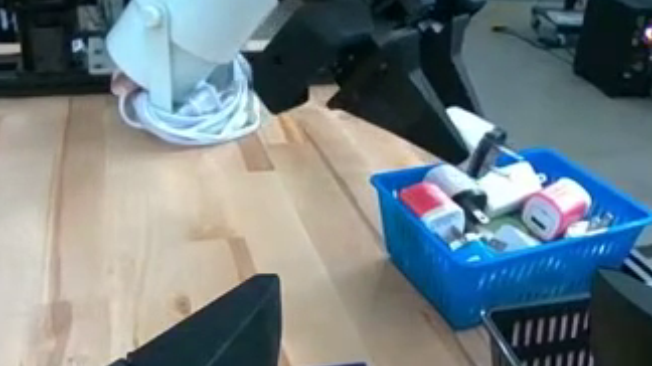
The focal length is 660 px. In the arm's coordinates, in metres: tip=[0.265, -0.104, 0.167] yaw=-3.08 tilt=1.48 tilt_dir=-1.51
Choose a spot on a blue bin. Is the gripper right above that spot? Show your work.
Blue bin: pixel (544, 272)
Where the gripper would land: below the image
Offset right in the image: about 0.088 m
Offset up in the image: about 0.236 m
Image right, in the arm's axes = (cos(yaw), sin(yaw)) = (cos(-3.08), sin(-3.08)) = (-0.998, -0.062)
Image up, in the arm's axes = (-sin(yaw), cos(yaw)) = (0.062, -0.998)
Move = offset right * image right + offset up * image up = 0.088 * (-0.998, -0.062) + 0.236 * (0.062, -0.998) = (-0.073, -0.241) m
New position = tip + move = (0.265, -0.104) + (-0.073, -0.241) = (0.192, -0.345) m
Length of the move = sqrt((-0.073)^2 + (-0.241)^2) = 0.252 m
Lined up (within 0.02 m)? 0.252 >= 0.02, so no
